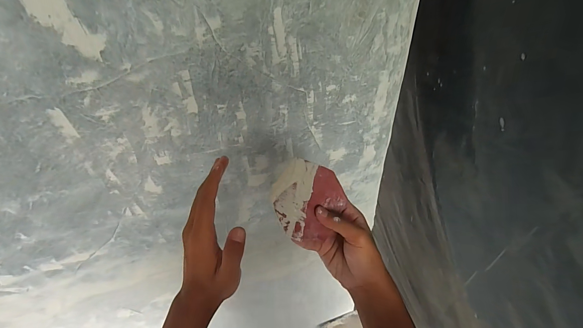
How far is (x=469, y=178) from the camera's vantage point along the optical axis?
1.752 ft

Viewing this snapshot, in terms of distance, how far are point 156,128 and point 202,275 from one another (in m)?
0.243

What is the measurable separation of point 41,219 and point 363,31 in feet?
1.935

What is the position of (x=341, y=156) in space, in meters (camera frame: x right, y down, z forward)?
(0.101, -0.016, 0.566)

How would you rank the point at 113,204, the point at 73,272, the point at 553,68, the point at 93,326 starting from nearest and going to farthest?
the point at 553,68 → the point at 113,204 → the point at 73,272 → the point at 93,326

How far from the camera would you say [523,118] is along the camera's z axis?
39.6 centimetres

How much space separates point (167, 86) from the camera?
394 millimetres

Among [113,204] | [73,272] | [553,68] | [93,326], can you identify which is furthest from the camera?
[93,326]

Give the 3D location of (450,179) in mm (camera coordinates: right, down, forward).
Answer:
(331, 32, 581)

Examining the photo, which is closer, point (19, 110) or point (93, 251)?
point (19, 110)

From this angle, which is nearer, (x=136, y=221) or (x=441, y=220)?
(x=136, y=221)

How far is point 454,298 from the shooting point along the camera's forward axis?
2.372ft

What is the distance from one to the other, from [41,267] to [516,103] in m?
0.823

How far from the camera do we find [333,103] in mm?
489

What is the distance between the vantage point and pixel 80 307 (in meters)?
0.599

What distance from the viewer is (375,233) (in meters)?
1.274

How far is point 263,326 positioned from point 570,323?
0.762m

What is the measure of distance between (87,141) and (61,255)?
0.816 ft

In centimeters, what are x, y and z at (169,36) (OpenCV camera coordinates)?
(-15.7, -16.5, 35.9)

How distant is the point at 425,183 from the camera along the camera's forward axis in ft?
2.205

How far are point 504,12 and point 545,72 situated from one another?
0.097 metres

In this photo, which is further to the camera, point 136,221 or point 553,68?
point 136,221

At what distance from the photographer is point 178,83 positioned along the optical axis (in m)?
0.396
